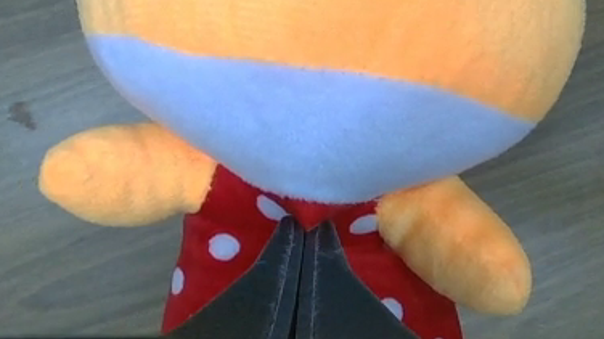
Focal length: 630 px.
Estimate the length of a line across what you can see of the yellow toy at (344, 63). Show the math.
True size ≈ 9.8 cm
Endpoints: (83, 19), (555, 99)
Size in the image = √((555 - 83)² + (99 - 19)²) = 479 px
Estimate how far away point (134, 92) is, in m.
0.130
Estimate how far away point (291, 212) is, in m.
0.143
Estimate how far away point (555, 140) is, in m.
0.300
